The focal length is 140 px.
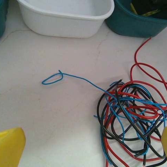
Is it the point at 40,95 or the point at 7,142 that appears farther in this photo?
the point at 40,95

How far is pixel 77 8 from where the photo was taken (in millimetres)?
296

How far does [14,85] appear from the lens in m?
0.204

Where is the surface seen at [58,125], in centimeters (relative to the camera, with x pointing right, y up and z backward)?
(-3.5, -6.0, -19.8)

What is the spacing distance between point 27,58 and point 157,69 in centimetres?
26.2

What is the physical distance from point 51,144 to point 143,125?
0.491 ft

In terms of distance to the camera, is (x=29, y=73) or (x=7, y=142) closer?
(x=7, y=142)

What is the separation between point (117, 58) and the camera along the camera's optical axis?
0.899 feet

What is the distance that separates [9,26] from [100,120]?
21.8 cm

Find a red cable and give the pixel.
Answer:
(135,58)

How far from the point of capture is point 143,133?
0.725 ft

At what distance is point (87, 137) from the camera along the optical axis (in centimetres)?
20.0

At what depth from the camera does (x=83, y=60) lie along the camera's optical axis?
25.2 cm

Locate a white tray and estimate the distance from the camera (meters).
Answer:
(66, 17), 0.201 meters

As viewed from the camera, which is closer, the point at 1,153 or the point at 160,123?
the point at 1,153

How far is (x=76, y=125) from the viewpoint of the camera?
0.667 ft

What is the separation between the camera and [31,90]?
20.8cm

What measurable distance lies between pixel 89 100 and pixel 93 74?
51 millimetres

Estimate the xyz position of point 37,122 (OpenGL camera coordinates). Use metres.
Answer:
(-0.064, -0.054, -0.192)
